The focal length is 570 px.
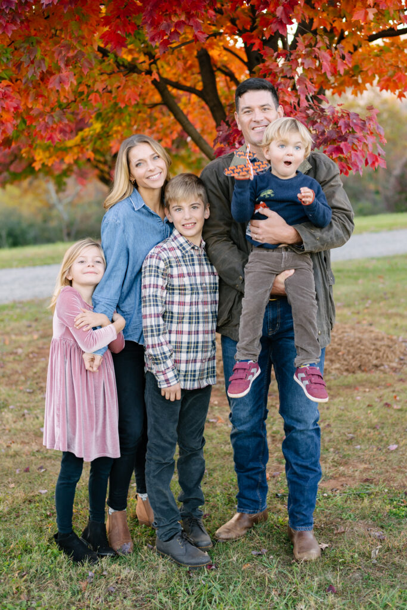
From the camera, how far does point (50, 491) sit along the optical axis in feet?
13.3

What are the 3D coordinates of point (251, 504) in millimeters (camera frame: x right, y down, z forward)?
(282, 1165, 3361)

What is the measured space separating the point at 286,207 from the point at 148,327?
0.95 m

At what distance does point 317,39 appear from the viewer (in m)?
4.33

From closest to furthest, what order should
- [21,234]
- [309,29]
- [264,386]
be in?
[264,386] → [309,29] → [21,234]

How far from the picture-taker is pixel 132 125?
6.98 metres

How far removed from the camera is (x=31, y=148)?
6578mm

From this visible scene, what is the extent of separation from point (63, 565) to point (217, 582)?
0.82m

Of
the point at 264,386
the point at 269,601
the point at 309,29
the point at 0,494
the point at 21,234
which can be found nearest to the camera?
the point at 269,601

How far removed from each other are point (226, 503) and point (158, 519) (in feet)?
2.82

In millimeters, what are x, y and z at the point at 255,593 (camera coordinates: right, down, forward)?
(249, 1389, 2766)

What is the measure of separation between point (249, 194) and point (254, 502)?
1.77 meters

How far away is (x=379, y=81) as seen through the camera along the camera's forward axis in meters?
5.43

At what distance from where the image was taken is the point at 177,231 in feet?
10.1

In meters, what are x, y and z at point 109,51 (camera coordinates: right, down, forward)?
(-0.79, -2.15, 4.87)

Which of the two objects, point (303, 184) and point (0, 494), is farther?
point (0, 494)

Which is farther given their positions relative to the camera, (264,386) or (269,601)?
(264,386)

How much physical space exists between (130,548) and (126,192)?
6.41 feet

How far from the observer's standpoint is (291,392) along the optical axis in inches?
119

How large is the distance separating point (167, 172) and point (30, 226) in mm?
28372

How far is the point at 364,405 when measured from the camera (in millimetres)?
5422

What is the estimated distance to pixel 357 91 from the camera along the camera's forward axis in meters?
5.66
